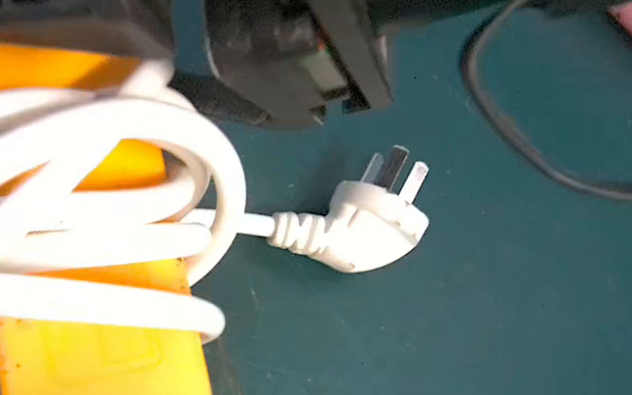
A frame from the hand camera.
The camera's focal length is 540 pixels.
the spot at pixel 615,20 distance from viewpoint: 365 mm
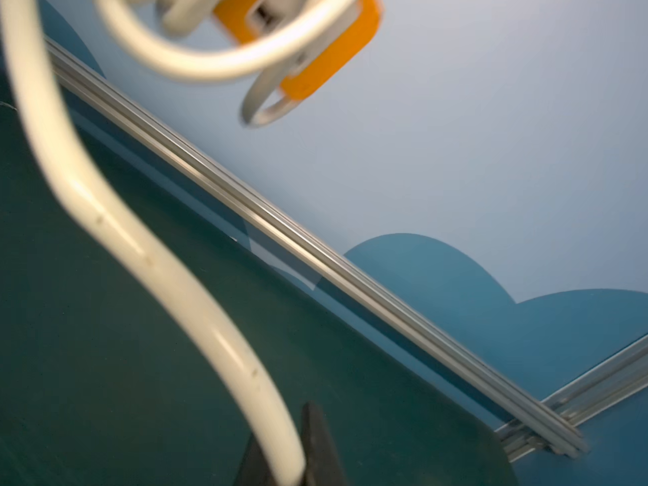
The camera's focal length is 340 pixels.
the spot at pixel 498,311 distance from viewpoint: 532 mm
